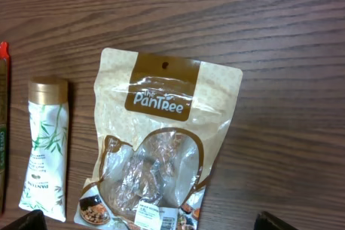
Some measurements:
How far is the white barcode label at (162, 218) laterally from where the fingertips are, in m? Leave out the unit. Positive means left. -0.015
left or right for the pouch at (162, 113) right
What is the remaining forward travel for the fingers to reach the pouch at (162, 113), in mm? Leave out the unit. 175
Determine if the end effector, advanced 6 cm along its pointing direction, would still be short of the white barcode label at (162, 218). yes
